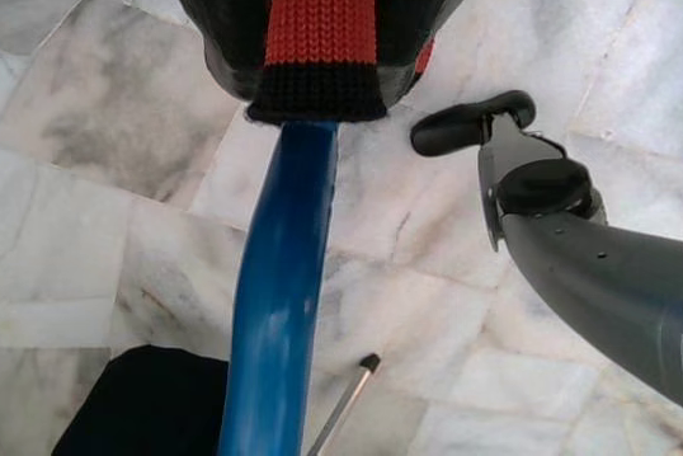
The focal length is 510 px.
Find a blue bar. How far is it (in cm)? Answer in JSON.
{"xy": [274, 305], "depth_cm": 6.7}
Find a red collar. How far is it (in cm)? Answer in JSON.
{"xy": [321, 18], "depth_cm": 5.7}
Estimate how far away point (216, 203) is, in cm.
85.1
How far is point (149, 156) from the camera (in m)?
0.83
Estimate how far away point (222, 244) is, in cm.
87.4
